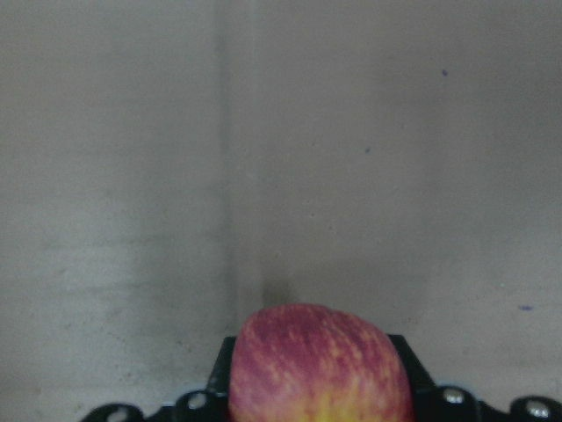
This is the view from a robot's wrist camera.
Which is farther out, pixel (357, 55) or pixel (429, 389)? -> pixel (357, 55)
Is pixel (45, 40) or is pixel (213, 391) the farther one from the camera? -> pixel (45, 40)
